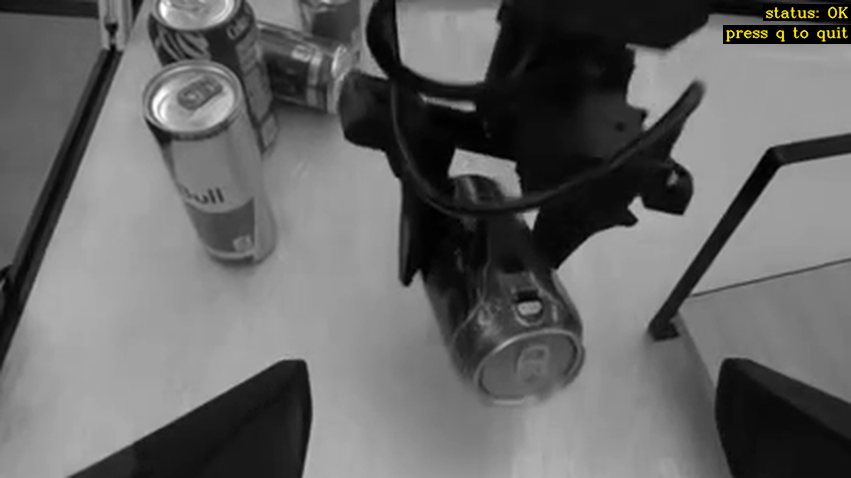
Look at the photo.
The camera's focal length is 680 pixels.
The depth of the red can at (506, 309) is 11.9 in.
